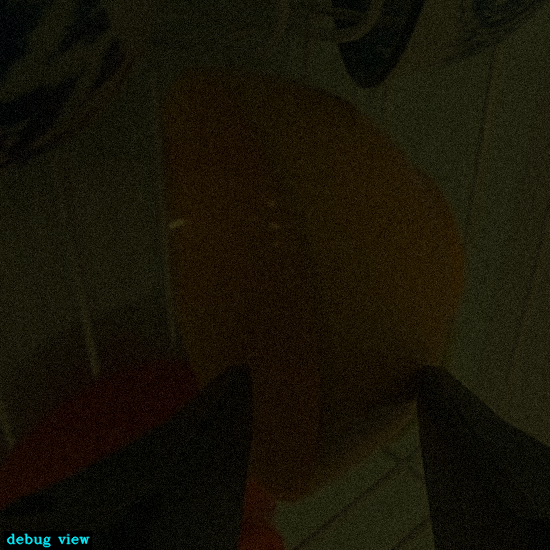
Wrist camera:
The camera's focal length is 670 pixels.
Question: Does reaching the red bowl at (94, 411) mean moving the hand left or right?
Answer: left

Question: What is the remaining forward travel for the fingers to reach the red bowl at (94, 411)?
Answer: 1.9 cm

